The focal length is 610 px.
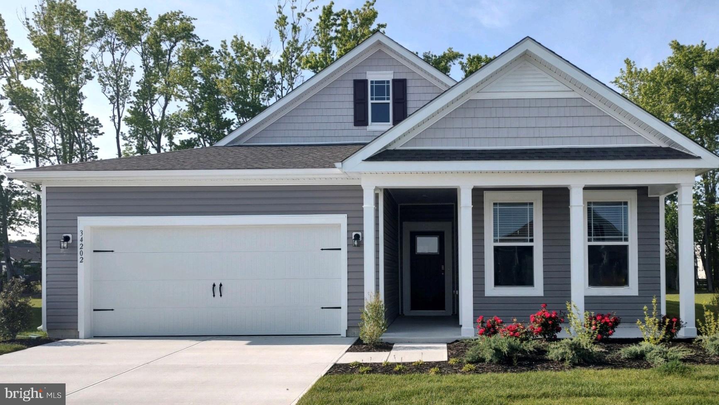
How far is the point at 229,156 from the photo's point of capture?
12695mm

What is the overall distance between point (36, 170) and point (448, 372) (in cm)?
844

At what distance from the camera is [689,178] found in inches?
397

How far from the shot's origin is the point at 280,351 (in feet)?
31.3

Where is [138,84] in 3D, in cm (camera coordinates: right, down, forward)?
(-1088, -581, 2972)

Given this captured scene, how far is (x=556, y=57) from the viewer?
1034 centimetres

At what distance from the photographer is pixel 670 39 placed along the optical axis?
28188mm

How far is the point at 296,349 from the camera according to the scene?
967 cm

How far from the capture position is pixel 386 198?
12.2 m

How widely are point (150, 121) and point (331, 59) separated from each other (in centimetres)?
952

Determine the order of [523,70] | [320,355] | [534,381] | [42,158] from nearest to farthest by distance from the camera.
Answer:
[534,381] → [320,355] → [523,70] → [42,158]

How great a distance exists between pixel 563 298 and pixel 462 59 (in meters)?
19.2

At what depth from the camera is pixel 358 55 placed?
14.8m

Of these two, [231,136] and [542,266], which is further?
[231,136]

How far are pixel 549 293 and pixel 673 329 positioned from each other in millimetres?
2792

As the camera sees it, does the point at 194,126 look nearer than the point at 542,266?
No

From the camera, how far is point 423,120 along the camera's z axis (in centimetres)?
1052

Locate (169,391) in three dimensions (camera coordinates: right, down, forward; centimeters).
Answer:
(-216, 215, 689)

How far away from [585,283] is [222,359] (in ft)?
22.9

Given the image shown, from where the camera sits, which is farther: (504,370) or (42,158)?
(42,158)

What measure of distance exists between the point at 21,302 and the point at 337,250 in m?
5.93

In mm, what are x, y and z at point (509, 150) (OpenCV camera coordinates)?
(2606, -908, 10508)

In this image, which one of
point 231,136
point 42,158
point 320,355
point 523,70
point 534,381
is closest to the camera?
point 534,381
